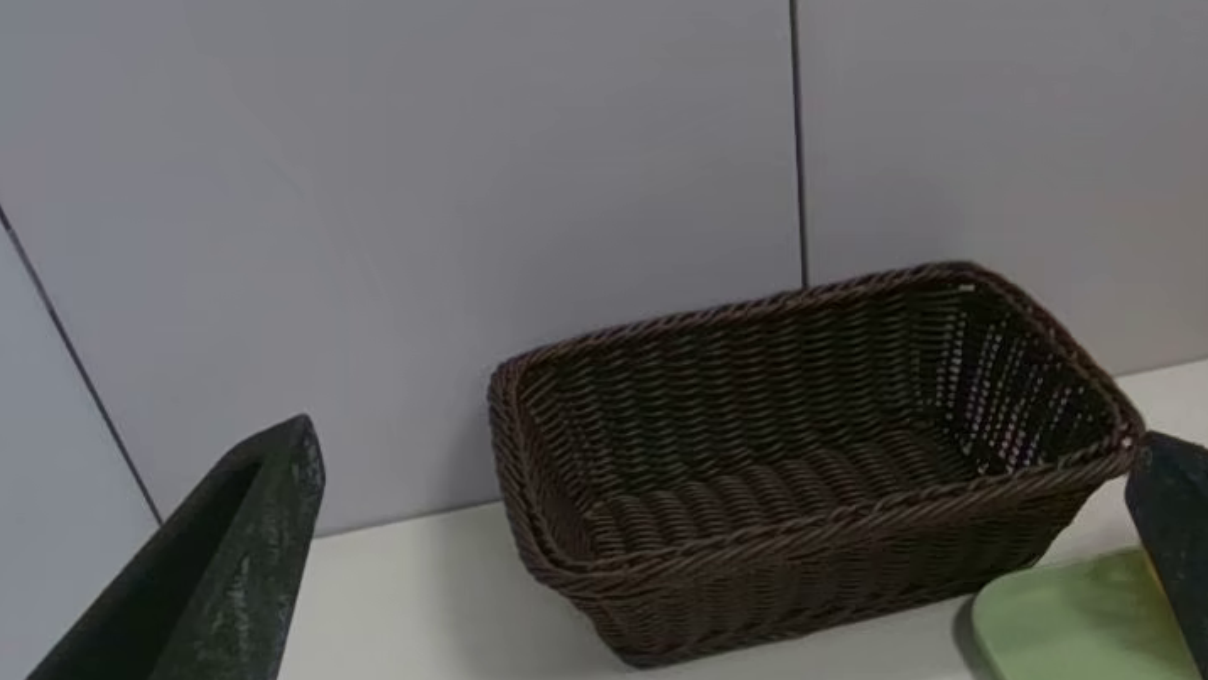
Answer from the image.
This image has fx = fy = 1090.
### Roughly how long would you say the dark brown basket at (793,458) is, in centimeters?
29.1 cm

